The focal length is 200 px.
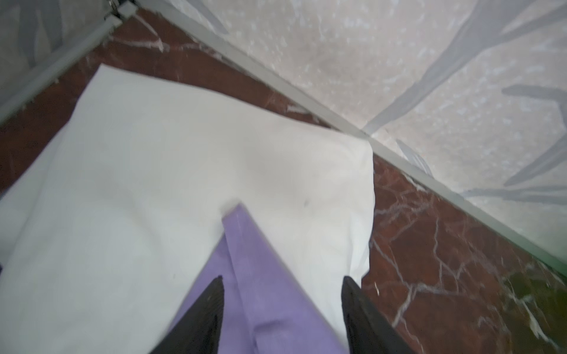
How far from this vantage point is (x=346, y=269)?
0.641 ft

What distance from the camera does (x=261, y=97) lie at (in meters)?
0.257

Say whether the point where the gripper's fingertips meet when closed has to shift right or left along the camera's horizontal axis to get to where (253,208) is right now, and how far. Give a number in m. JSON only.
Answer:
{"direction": "left", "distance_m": 0.027}

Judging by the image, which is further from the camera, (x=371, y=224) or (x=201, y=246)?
(x=371, y=224)

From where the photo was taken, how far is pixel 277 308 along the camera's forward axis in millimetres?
166

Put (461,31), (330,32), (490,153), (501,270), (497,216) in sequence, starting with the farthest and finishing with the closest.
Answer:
(497,216), (501,270), (490,153), (330,32), (461,31)

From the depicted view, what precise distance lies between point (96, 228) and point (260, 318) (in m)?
0.138

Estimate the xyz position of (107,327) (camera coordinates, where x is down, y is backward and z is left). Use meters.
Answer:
(0.095, -0.134, 0.118)

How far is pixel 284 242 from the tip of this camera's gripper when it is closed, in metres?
0.090

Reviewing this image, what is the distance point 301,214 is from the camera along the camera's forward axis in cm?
19.1

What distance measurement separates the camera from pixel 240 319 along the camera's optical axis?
0.530 feet

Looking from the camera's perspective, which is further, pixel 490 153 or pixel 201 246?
pixel 490 153

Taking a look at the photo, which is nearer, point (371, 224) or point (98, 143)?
point (98, 143)

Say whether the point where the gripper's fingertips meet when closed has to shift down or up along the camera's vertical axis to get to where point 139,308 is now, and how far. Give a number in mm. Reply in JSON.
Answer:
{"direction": "down", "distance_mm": 38}

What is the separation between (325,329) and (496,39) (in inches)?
11.08

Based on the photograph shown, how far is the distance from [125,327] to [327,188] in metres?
0.190

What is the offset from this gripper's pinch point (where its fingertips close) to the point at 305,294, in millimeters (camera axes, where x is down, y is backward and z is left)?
(48, -84, -21)

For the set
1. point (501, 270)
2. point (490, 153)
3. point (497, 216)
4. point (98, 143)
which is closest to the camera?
point (98, 143)

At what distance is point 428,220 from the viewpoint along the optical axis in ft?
0.933

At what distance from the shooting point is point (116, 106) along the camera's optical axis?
6.75 inches

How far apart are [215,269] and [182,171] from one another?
0.278 ft

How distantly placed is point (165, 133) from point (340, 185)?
0.177 metres

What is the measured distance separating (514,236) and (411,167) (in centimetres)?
22.4

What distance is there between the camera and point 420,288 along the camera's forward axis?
251 mm

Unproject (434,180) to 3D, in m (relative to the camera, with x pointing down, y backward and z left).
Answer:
(0.007, -0.336, -0.257)

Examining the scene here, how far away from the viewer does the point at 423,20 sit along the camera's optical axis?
0.603 feet

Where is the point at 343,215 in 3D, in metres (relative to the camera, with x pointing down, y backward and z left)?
(0.038, -0.203, -0.062)
